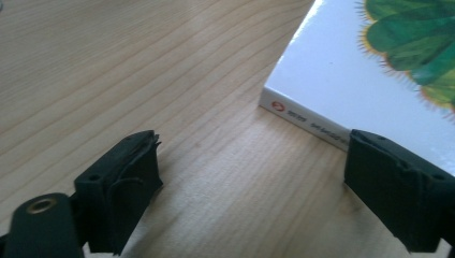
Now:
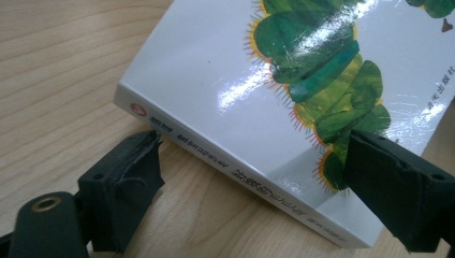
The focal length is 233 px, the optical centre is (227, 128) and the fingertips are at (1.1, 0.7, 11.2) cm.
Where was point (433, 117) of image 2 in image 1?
out of view
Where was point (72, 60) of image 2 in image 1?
[207, 48]
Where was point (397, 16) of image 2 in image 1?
out of view
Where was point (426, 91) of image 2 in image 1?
out of view
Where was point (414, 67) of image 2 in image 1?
out of view
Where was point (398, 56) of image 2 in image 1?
out of view
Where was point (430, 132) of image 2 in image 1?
out of view
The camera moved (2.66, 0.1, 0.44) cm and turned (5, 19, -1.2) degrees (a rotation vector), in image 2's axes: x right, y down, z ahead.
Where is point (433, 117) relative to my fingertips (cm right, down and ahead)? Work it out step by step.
Same point in image 1: out of view, so can't triangulate
Depth by eye ≈ 10.6 cm
Right of the camera = (x - centre x) · depth / focal length = (433 - 227) · 10.6 / 233 = 9.4 cm
Down from the camera = (y - centre y) · depth / focal length = (117 - 128) · 10.6 / 233 = -0.5 cm
Offset = (right, down, depth) - fingertips = (9.4, -0.5, 10.6) - (1.1, 0.7, 11.2) = (8.3, -1.2, -0.6) cm
Would closing now pinch that exact spot? no
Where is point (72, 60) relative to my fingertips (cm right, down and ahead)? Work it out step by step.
Same point in image 1: (207, 48)
Lens distortion: small
Without the rotation = (207, 48) rotated by (-5, -19, 1.2) degrees = (127, 63)
Shift in x = 127 - 72 = 55 px
Pixels from centre = 127 - 227 = -100 px
Depth = (focal length · move right - pixels from centre · move ahead) / shift = (233 · 2.66 - (-100) · 0.44) / 55 = (619.78 - (-44)) / 55 = 663.78 / 55 = 12.1 cm
Right of the camera = (x - centre x) · depth / focal length = (72 - 227) · 12.1 / 233 = -8.0 cm
Down from the camera = (y - centre y) · depth / focal length = (60 - 128) · 12.1 / 233 = -3.5 cm
Offset = (right, down, depth) - fingertips = (-8.0, -3.5, 12.1) - (1.1, 0.7, 11.2) = (-9.1, -4.2, 0.9) cm
Would closing now pinch that exact spot? no
